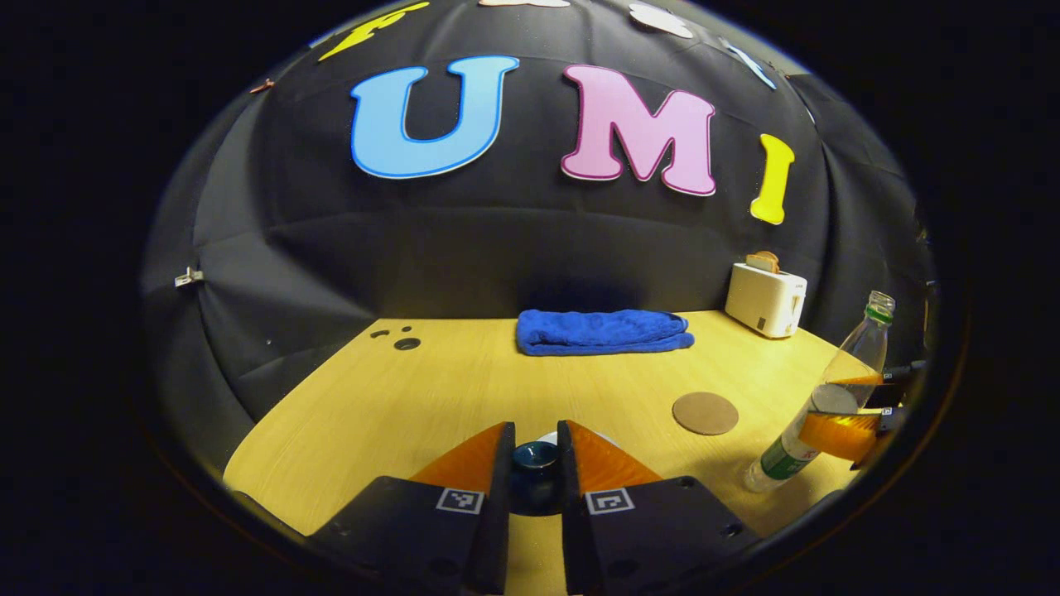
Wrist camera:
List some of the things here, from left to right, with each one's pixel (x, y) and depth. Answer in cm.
blue towel: [538, 333]; 50.7 cm
pink letter M: [594, 105]; 36.5 cm
brown round coaster: [701, 413]; 27.7 cm

